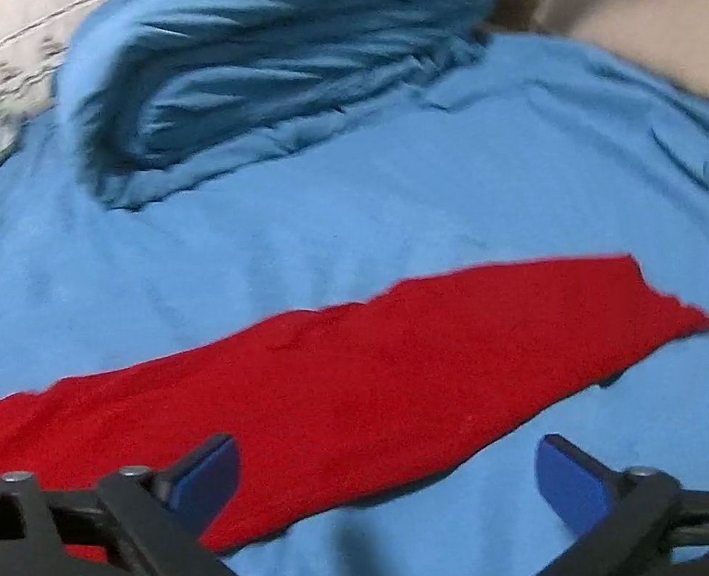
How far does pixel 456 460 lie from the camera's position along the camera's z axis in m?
0.217

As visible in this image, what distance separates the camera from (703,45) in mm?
391

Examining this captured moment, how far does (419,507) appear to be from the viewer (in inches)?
8.08

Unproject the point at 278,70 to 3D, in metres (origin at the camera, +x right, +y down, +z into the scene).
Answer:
(-0.080, -0.223, 0.519)

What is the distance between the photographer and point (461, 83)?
22.67 inches

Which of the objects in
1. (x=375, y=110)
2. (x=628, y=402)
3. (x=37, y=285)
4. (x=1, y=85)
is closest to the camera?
(x=628, y=402)

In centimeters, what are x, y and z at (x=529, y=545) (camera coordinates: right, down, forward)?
(6.5, 9.6, 17.7)

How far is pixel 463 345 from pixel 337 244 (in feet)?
0.457

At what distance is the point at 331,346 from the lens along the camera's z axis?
289mm

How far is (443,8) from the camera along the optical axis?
22.59 inches

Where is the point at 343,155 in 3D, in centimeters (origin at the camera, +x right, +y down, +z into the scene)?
(-1.1, -12.5, 49.9)

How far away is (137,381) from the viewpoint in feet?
1.007

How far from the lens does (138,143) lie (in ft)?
1.590

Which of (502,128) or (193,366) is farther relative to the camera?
(502,128)

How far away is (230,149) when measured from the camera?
0.524 meters

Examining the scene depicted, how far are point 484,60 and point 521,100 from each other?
12.1 cm

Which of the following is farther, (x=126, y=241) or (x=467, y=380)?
(x=126, y=241)

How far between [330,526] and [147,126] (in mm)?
416

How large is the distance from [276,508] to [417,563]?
0.217 ft

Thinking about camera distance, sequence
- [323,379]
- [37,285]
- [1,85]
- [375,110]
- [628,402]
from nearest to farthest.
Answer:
[628,402]
[323,379]
[37,285]
[375,110]
[1,85]

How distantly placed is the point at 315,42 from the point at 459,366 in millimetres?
416

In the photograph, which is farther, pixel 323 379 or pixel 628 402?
pixel 323 379

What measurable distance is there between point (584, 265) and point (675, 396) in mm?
109
